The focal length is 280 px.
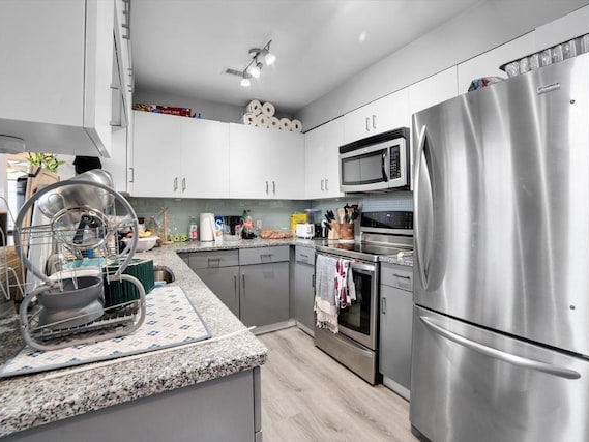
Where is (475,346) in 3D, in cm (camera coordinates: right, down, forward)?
(78, 54, 125)

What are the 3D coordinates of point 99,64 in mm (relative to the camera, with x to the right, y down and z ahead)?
(-428, -343, 615)

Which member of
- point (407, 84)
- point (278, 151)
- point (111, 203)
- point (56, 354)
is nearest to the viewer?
point (56, 354)

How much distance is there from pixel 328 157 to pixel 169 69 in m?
1.73

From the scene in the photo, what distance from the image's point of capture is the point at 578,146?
39.3 inches

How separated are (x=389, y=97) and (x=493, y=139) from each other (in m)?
1.32

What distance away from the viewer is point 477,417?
49.0 inches

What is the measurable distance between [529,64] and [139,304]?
6.27ft

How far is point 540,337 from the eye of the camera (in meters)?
1.08

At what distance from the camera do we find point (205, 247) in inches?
103

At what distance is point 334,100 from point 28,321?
2994 millimetres

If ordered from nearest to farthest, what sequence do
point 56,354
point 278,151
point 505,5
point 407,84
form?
1. point 56,354
2. point 505,5
3. point 407,84
4. point 278,151

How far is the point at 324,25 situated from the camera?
6.49 feet

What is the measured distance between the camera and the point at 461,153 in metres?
1.31

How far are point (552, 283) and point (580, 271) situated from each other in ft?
0.29

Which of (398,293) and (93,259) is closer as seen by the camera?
(93,259)

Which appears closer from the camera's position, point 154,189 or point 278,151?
point 154,189

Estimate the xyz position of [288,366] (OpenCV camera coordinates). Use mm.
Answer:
(-53, 1167, 2277)

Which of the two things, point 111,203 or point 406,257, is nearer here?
point 111,203

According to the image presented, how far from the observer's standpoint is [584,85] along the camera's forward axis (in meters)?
0.98

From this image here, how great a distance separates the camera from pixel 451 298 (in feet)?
4.45

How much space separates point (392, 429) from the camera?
5.35 feet

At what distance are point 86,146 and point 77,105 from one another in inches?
7.9
